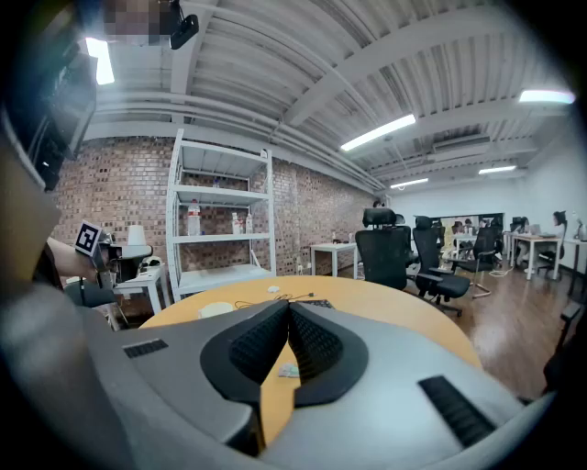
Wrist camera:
<question>Which is closer to the camera if you compare the surface at 294,239 and the surface at 345,200?</question>
<answer>The surface at 294,239.</answer>
<question>Which is closer to the camera if you compare the surface at 244,278 and the surface at 364,180?</question>
<answer>The surface at 244,278.</answer>
<question>Which is closer to the camera if you compare the surface at 335,295 and the surface at 399,127?</question>
<answer>The surface at 335,295.</answer>
<question>Tell me the distance from the viewpoint to the surface at 240,296.</question>
<answer>Approximately 0.58 meters.</answer>
